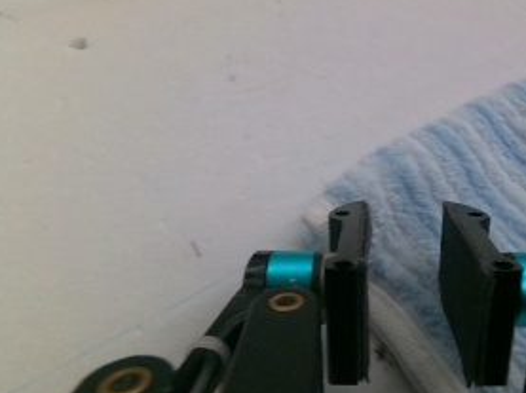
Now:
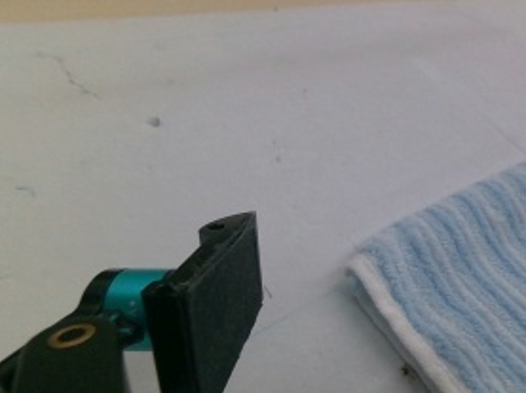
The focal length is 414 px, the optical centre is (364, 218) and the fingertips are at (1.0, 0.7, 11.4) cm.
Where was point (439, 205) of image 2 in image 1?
[445, 120]
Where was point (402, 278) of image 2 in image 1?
[382, 230]
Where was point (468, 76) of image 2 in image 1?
out of view
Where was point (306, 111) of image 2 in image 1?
[277, 17]
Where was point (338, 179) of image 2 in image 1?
[311, 99]
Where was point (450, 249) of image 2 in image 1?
[460, 183]
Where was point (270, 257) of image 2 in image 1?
[206, 203]
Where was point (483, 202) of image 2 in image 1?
[510, 111]
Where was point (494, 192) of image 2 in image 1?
out of view
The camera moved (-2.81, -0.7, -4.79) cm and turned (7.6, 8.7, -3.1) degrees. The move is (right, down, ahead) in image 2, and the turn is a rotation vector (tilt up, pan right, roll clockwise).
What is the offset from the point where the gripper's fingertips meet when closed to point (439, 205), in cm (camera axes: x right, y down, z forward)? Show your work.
In image 1: (445, 120)
Lens distortion: small
Corrected for the turn = (445, 120) rotated by (-7.6, -8.7, 3.1) degrees = (384, 181)
Shift in x = 384 - 439 = -55 px
Pixels from centre = 384 - 364 = 20 px
Depth = (focal length × move right - pixels from centre × move ahead) / shift = (414 × (-2.81) - 20 × (-4.79)) / (-55) = (-1163.34 - (-95.8)) / (-55) = -1067.54 / (-55) = 19.4 cm
Right of the camera = (x - centre x) × depth / focal length = (439 - 364) × 19.4 / 414 = 3.5 cm
Down from the camera = (y - centre y) × depth / focal length = (205 - 218) × 19.4 / 414 = -0.6 cm
Offset = (right, down, depth) - fingertips = (3.5, -0.6, 19.4) - (1.0, 0.7, 11.4) = (2.5, -1.3, 8.0) cm
Between the fingers? no
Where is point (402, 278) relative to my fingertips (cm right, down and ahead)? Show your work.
In image 1: (382, 230)
Lens distortion: small
Corrected for the turn = (382, 230) rotated by (-7.6, -8.7, 3.1) degrees = (317, 285)
Shift in x = 317 - 402 = -85 px
Pixels from centre = 317 - 364 = -47 px
Depth = (focal length × move right - pixels from centre × move ahead) / shift = (414 × (-2.81) - (-47) × (-4.79)) / (-85) = (-1163.34 - 225.13) / (-85) = -1388.47 / (-85) = 16.3 cm
Right of the camera = (x - centre x) × depth / focal length = (402 - 364) × 16.3 / 414 = 1.5 cm
Down from the camera = (y - centre y) × depth / focal length = (278 - 218) × 16.3 / 414 = 2.4 cm
Offset = (right, down, depth) - fingertips = (1.5, 2.4, 16.3) - (1.0, 0.7, 11.4) = (0.5, 1.7, 4.9) cm
Between the fingers? no
